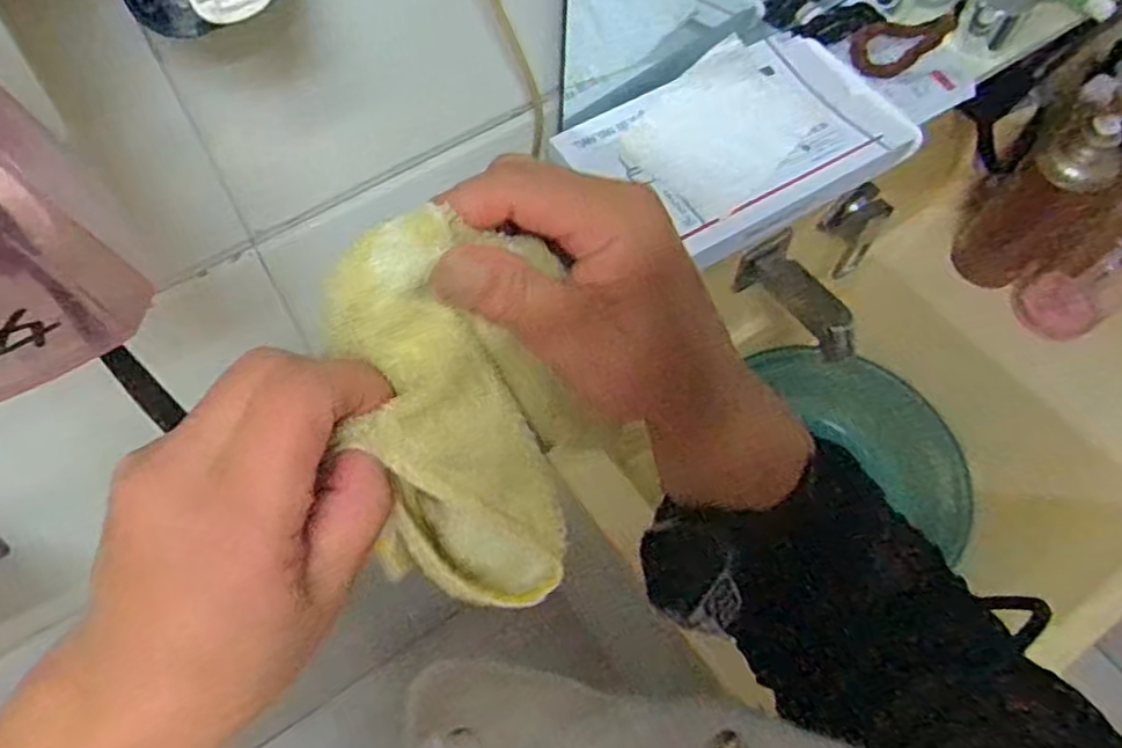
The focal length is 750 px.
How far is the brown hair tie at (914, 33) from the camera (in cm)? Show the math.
Endpoints: (848, 41), (955, 29)
Actual span ≈ 7.7 cm
Span in pixels = √((955 - 848)² + (41 - 29)²) = 108 px
Depth = focal length × actual span / span in pixels = 750 × 7.7 / 108 = 53.5 cm
